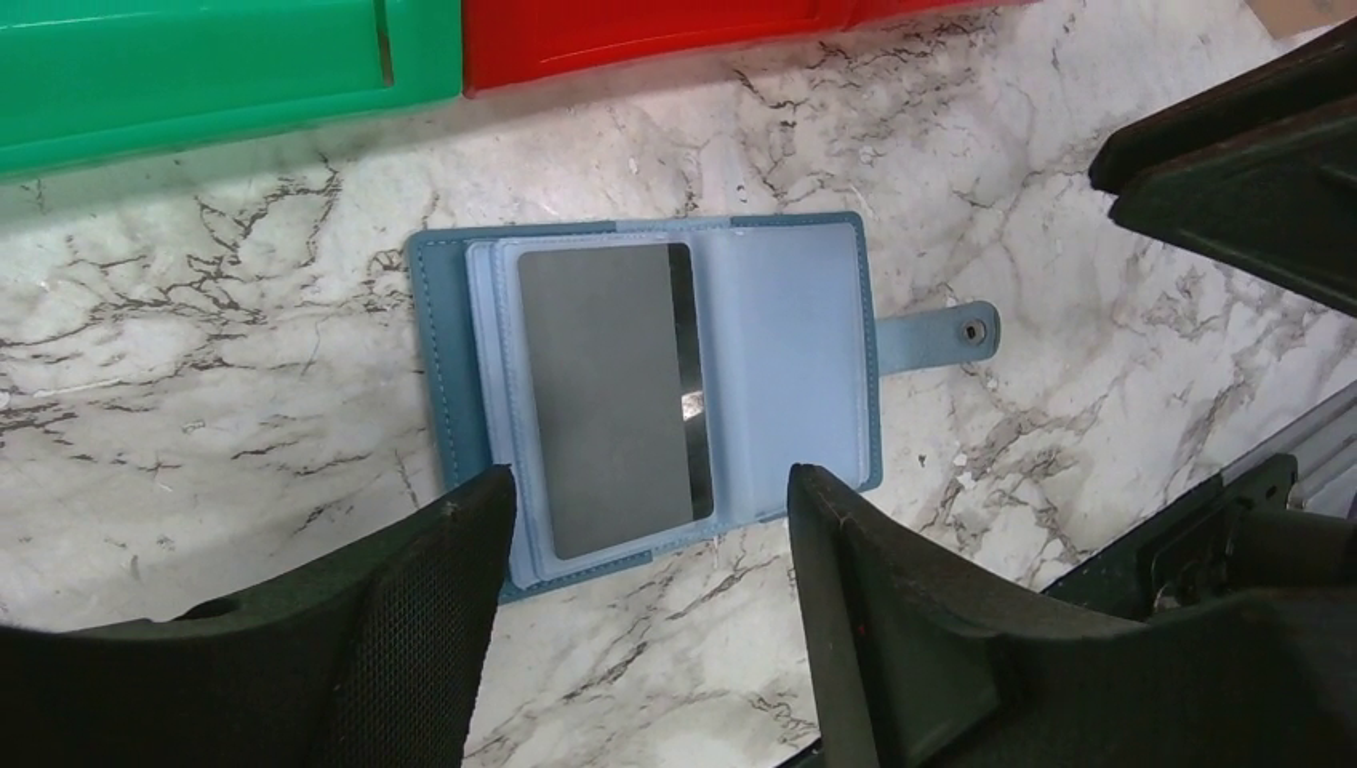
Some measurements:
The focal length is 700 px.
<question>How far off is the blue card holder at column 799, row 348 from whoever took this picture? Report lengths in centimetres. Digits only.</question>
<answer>23.6</answer>
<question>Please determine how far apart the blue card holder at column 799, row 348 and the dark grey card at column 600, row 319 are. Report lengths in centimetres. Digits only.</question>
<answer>7.5</answer>
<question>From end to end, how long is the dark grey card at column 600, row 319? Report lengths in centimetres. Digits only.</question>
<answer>8.5</answer>
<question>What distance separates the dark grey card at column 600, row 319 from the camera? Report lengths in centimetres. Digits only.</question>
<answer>19.6</answer>
